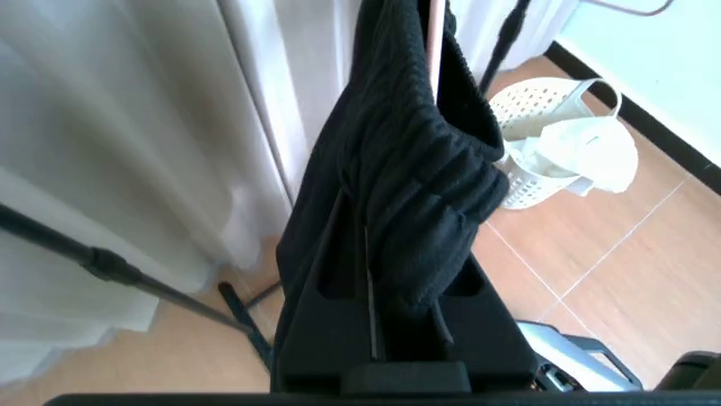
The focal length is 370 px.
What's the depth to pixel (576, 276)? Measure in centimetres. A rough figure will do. Approximately 129cm.
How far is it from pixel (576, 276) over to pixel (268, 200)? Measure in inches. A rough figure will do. Around 42in.
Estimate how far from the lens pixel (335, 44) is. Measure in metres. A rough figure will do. The depth is 0.73m.
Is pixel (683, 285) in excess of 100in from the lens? no
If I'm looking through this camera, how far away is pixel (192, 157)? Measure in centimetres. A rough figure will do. Roughly 75cm from the viewpoint.
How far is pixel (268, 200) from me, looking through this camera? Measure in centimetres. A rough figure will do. 104cm or so.
